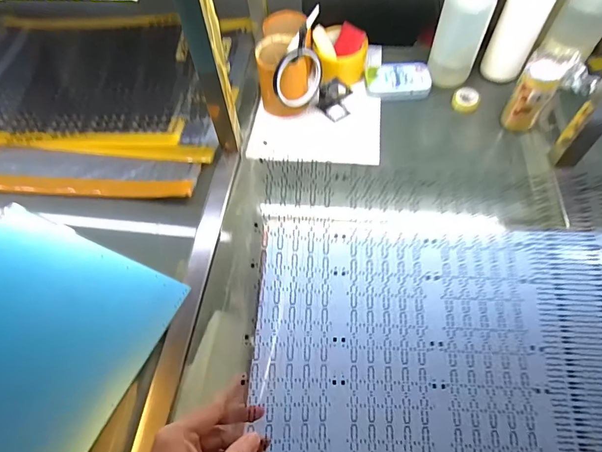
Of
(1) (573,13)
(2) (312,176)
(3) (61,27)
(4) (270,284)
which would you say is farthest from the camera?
(3) (61,27)

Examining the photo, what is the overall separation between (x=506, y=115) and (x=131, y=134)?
63.0 cm

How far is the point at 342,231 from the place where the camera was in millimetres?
408

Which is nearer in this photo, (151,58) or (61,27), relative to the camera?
(151,58)

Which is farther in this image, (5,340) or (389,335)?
(5,340)

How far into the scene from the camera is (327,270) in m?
0.39

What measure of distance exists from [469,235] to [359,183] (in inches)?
5.18

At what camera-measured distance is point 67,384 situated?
27.69 inches

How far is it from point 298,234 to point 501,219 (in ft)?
0.74

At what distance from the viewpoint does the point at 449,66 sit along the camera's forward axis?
2.189 feet

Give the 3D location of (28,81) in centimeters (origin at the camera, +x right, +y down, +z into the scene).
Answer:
(-55.1, -29.2, 75.1)

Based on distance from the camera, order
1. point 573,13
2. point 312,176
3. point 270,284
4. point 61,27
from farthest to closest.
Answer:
point 61,27 → point 573,13 → point 312,176 → point 270,284

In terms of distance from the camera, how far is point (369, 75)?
0.68 m

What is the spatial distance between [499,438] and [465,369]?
6.5cm

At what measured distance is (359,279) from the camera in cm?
39.8

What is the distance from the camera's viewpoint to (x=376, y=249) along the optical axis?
40.8 centimetres

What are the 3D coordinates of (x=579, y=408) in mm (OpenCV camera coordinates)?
(264, 173, 370)

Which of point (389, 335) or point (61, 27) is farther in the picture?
point (61, 27)

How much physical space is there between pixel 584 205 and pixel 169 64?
72.7 cm

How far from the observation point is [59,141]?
2.123 feet

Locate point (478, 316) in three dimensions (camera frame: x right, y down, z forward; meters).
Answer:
(0.181, 0.092, 0.393)

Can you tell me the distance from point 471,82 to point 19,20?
3.327 feet

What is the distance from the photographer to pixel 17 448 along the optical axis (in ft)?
2.06
